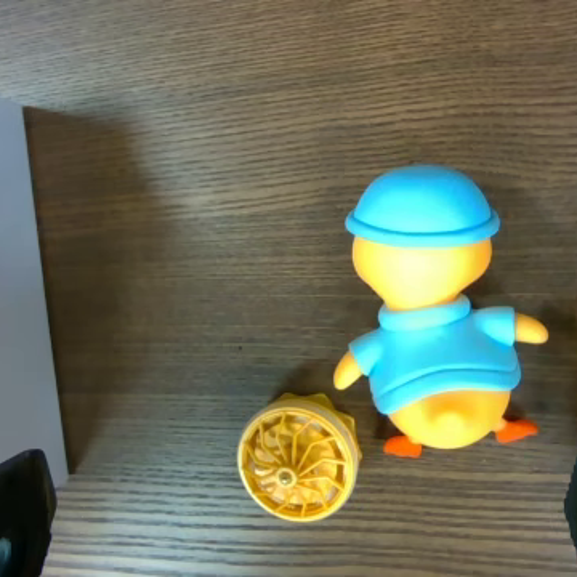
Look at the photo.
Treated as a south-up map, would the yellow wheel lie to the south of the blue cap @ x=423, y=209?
no
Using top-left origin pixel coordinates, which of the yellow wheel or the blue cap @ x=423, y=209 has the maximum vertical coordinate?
the yellow wheel
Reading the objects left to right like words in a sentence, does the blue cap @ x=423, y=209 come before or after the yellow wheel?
after
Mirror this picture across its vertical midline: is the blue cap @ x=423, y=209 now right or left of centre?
left
